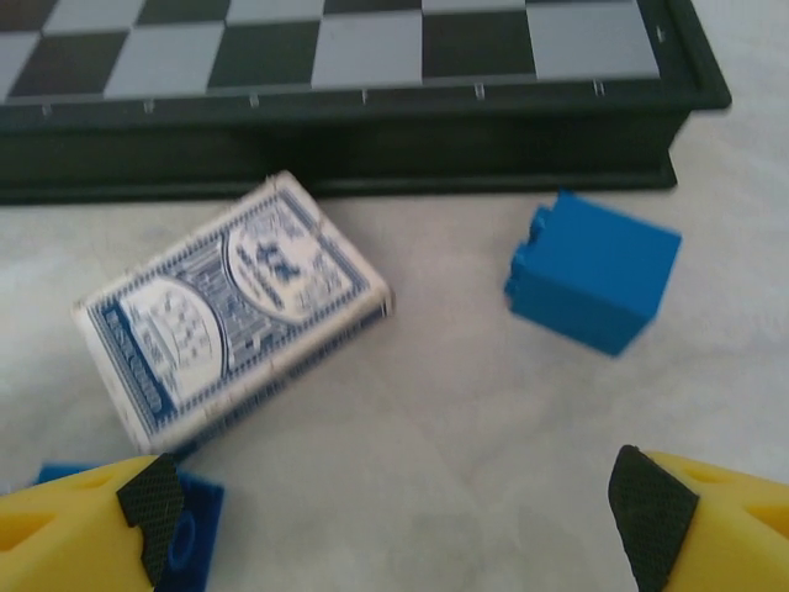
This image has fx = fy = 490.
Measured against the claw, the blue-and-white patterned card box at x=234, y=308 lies left.
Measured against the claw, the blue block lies right.
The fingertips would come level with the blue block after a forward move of 0.06 m.
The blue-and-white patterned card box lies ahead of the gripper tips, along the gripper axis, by 0.07 m.
